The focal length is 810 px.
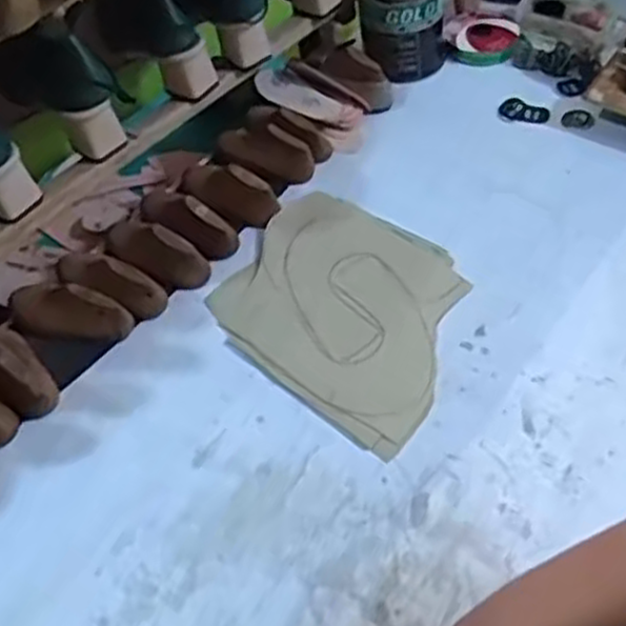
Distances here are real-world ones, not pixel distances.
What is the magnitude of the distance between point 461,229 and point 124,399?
0.39 m

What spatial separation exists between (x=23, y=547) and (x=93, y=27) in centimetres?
55.1

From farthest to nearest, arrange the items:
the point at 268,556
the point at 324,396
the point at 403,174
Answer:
the point at 403,174 > the point at 324,396 > the point at 268,556

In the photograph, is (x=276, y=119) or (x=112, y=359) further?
(x=276, y=119)

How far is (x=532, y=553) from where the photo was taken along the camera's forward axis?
660 mm

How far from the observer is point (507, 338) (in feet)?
2.54

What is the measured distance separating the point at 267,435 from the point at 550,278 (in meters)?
0.33

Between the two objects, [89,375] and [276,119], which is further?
[276,119]

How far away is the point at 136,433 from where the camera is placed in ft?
2.52

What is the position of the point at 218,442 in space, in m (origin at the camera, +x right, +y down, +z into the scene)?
(-0.086, 0.116, 0.752)

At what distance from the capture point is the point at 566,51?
986 mm

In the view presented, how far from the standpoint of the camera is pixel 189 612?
663 millimetres

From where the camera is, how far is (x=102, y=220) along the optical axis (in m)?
1.10

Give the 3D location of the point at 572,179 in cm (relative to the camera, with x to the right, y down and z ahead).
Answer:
(28.8, -14.8, 87.2)

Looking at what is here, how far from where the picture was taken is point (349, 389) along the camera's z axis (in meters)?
0.76

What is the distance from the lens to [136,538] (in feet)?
2.32

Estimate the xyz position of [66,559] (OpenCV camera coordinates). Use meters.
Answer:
(-0.204, 0.203, 0.702)

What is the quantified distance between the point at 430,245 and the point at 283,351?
199 mm

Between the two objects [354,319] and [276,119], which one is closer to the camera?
[354,319]

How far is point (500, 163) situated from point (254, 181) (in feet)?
0.93

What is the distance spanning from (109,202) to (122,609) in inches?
25.08

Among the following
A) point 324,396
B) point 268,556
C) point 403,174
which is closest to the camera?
point 268,556

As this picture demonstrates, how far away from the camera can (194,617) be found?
661 millimetres
